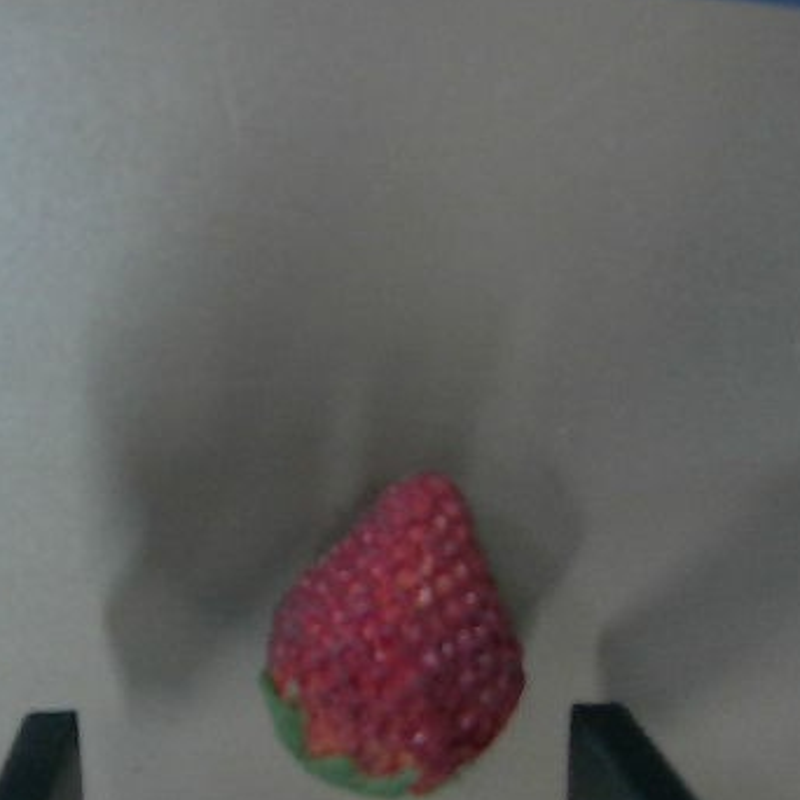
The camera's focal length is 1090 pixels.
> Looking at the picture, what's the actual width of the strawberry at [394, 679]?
My estimate is 3.2 cm.
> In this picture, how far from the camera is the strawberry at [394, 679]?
12.6 cm from the camera.
